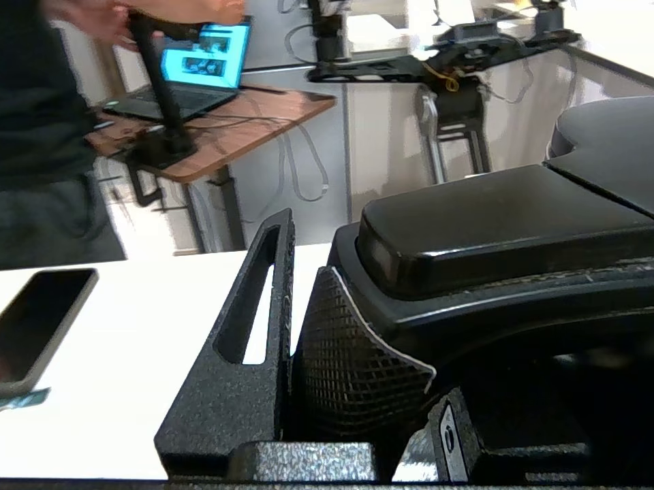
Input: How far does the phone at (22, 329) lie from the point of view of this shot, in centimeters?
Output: The camera sees the phone at (22, 329) at a depth of 40.2 cm.
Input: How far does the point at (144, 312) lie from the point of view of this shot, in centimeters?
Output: The camera sees the point at (144, 312) at a depth of 43.7 cm.
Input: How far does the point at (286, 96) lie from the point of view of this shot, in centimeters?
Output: The camera sees the point at (286, 96) at a depth of 120.8 cm.
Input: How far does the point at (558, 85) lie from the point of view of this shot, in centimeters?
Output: The camera sees the point at (558, 85) at a depth of 146.7 cm.
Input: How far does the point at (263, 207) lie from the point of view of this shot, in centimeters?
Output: The camera sees the point at (263, 207) at a depth of 182.9 cm.
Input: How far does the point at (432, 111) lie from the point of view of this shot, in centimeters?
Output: The camera sees the point at (432, 111) at a depth of 130.3 cm.
